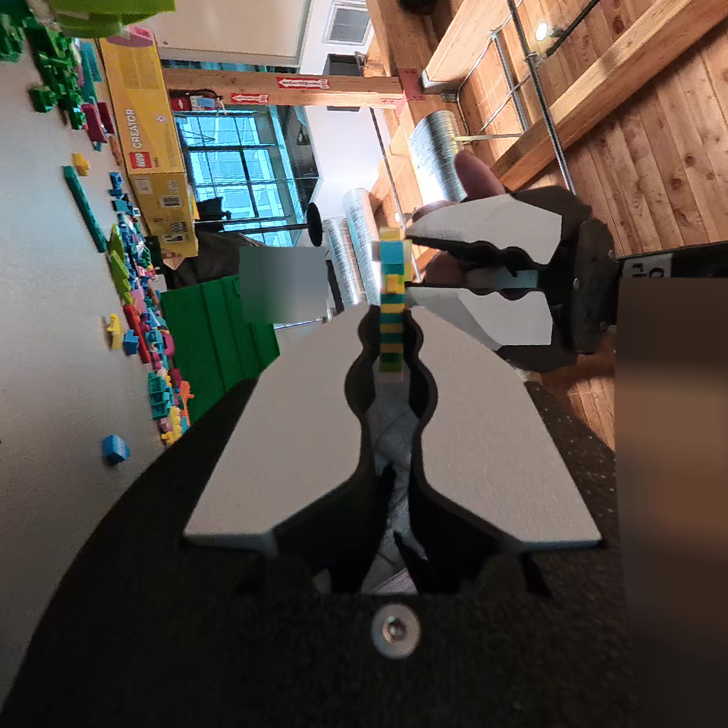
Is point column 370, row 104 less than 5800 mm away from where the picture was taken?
yes
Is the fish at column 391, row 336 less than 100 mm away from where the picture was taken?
no
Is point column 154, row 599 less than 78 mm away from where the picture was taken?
yes
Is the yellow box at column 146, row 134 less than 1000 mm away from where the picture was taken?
yes
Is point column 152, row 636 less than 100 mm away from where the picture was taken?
yes
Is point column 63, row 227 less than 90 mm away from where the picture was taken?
no
